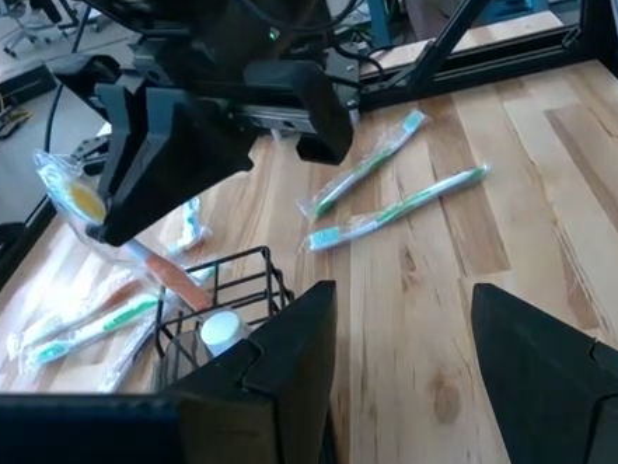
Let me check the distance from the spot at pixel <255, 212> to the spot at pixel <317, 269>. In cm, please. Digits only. 12.8
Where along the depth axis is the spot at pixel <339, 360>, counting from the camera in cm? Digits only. 33.6
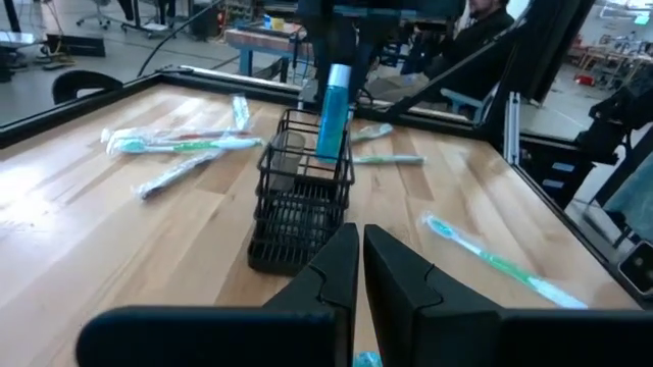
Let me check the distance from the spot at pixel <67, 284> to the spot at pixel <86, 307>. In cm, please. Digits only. 3.0
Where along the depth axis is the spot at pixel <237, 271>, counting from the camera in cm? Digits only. 28.6
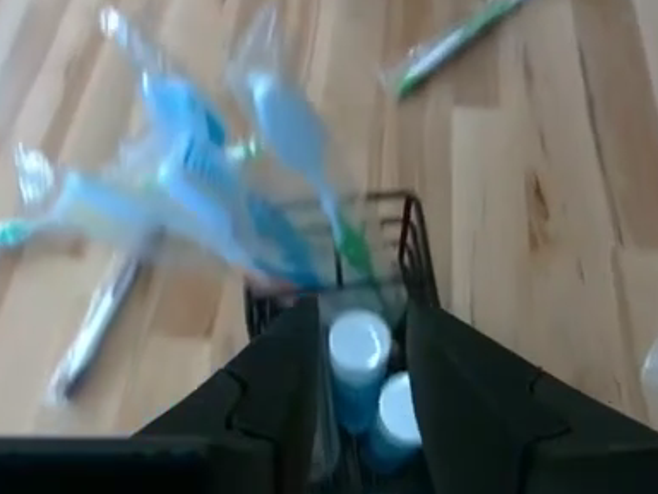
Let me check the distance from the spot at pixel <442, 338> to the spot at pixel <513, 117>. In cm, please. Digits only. 31.7
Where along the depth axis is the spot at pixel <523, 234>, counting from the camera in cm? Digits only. 33.1
